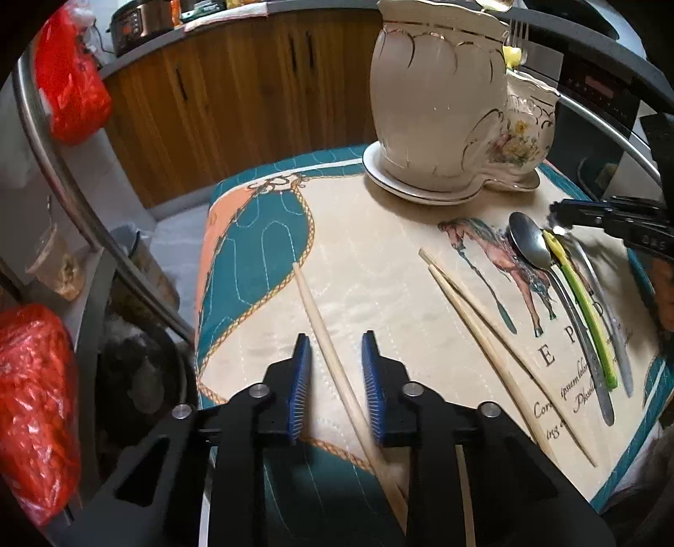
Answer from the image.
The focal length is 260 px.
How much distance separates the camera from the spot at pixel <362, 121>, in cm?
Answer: The camera is separated from the spot at pixel <362, 121> by 94.1 centimetres.
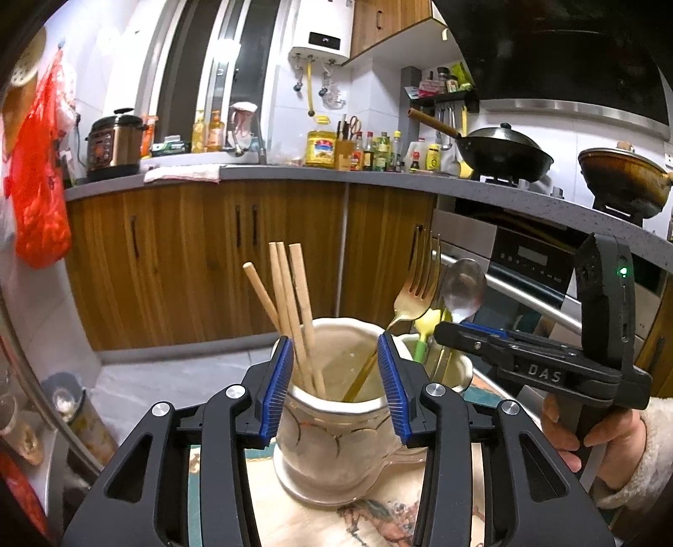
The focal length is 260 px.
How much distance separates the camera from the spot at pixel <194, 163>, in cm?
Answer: The camera is separated from the spot at pixel <194, 163> by 113.9 centimetres.
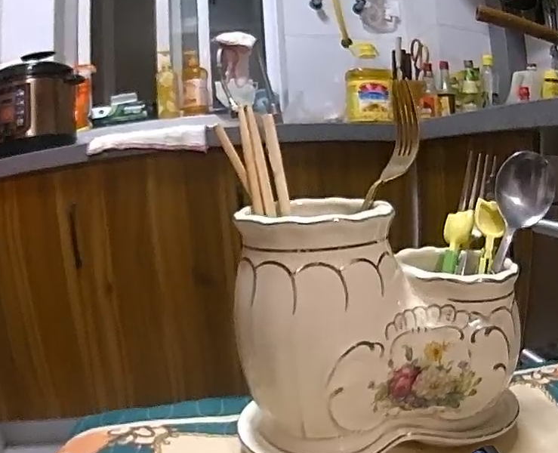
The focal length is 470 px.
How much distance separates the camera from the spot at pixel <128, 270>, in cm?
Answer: The camera is separated from the spot at pixel <128, 270> by 106.9 centimetres.
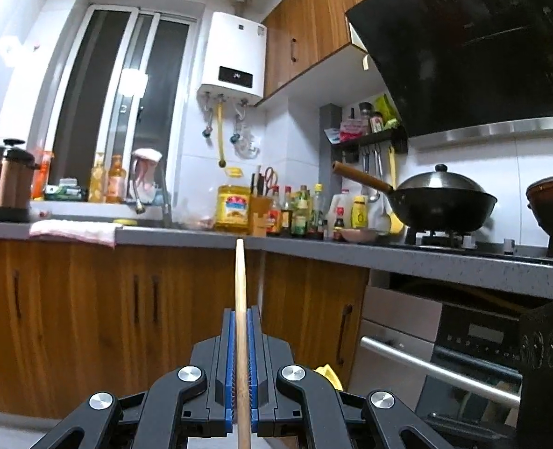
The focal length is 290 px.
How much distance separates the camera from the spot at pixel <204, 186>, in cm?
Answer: The camera is separated from the spot at pixel <204, 186> by 144.9 centimetres.
